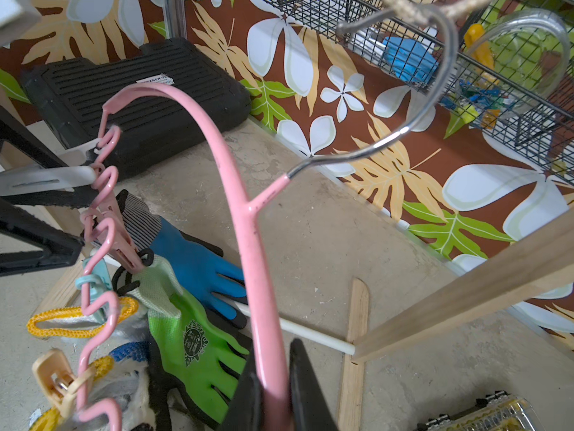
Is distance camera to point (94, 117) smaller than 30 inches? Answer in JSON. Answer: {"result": true}
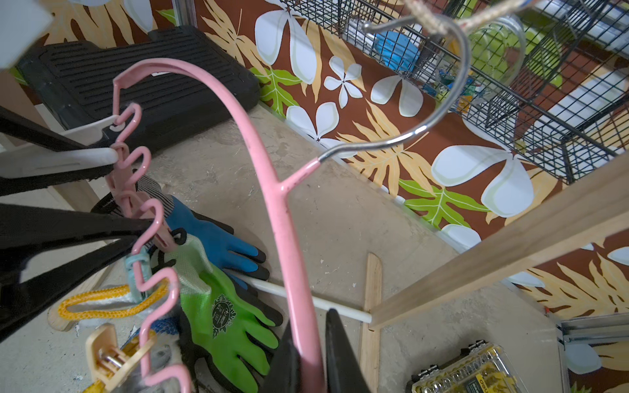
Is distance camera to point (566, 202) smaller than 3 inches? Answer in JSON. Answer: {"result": false}
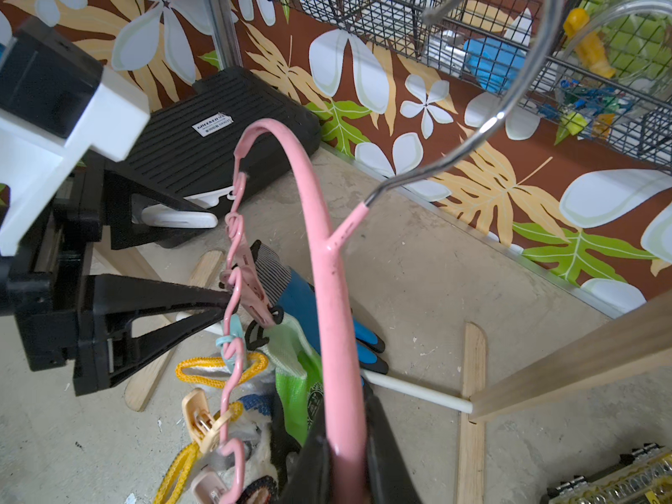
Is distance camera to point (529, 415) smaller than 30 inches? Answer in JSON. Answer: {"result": true}
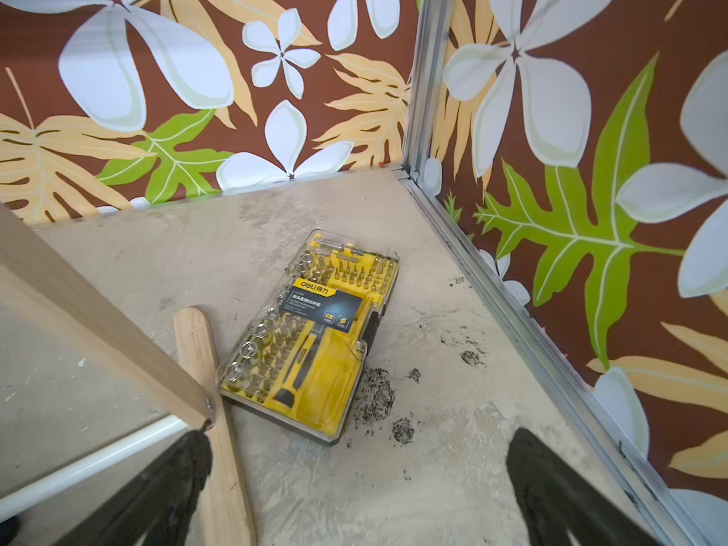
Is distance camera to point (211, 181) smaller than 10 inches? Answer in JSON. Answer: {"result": false}
